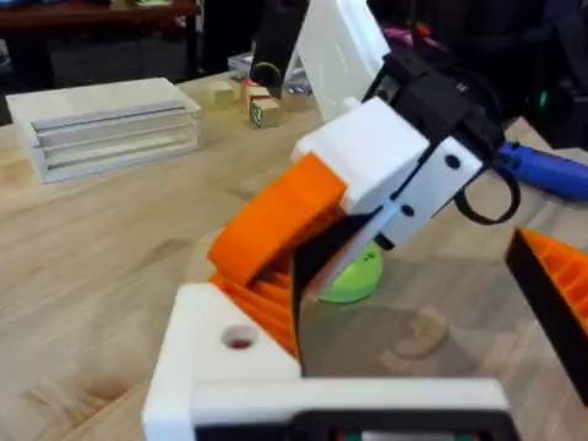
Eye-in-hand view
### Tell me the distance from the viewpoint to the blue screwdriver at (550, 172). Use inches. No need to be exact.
approx. 22 inches

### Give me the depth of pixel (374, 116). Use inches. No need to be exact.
approx. 7 inches

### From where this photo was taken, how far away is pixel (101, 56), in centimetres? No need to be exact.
approx. 313 centimetres

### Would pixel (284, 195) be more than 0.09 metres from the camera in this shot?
yes

